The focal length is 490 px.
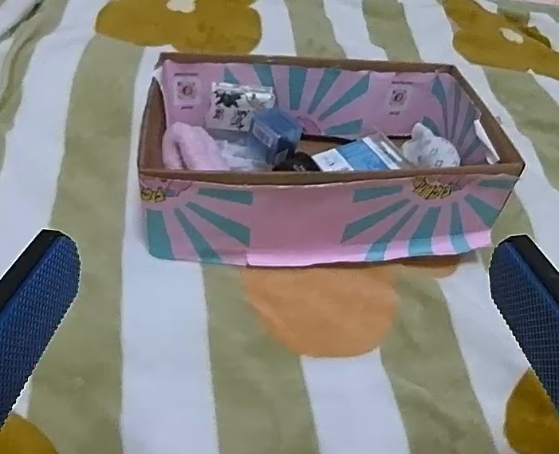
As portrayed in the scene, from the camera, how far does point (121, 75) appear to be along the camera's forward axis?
56.0cm

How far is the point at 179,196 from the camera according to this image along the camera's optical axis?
37.4 centimetres

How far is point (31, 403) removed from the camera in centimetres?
33.5

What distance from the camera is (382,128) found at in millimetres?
550

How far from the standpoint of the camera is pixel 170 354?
385mm

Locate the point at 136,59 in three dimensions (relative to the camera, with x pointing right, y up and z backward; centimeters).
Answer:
(-18.6, 20.9, -58.7)

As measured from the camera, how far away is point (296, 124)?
478 millimetres

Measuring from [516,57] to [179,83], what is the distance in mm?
567

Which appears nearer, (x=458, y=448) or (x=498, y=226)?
(x=458, y=448)

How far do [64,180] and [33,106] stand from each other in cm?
12.5

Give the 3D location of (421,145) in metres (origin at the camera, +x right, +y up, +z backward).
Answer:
(0.144, 0.079, -0.480)

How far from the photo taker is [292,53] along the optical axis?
66.0 cm

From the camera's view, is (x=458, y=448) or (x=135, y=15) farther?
(x=135, y=15)

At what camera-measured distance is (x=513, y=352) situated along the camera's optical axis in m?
0.413

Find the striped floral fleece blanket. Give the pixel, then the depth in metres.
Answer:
[45, 167], 0.477 metres

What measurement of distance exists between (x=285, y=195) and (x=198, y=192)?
0.218ft

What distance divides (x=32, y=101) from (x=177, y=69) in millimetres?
199

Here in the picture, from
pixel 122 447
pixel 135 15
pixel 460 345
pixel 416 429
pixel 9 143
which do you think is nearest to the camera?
pixel 122 447
